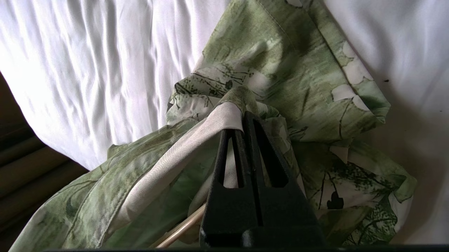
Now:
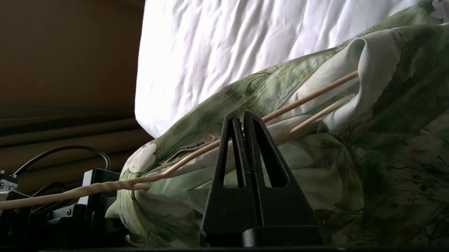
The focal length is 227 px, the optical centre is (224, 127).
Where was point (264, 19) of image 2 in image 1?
out of view
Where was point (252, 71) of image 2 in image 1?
[119, 69]
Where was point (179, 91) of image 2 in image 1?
[61, 107]
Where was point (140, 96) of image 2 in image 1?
[27, 116]
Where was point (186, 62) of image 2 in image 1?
[48, 68]
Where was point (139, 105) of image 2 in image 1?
[33, 127]
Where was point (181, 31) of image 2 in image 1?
[21, 25]
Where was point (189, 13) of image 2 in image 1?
out of view
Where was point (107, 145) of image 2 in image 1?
[48, 161]
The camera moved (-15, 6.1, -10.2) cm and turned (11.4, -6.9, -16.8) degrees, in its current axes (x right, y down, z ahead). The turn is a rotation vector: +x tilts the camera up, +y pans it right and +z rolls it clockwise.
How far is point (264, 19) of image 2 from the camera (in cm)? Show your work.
Match in image 1: out of view, so can't triangulate
Depth ≈ 43.2 cm
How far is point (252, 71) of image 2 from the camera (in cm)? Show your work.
Match in image 1: (119, 69)
Lens distortion: small
With the camera's turn undone = (119, 69) rotated by (-11.4, 6.9, 16.8) degrees = (167, 95)
Disparity in x = 167 - 252 = -85 px
Pixels from centre = 167 - 224 = -57 px
Depth = (focal length · move right - pixels from centre · move ahead) / disparity = (227 · (-15) - (-57) · (-10.2)) / (-85) = (-3405 - 581.4) / (-85) = -3986.4 / (-85) = 46.9 cm
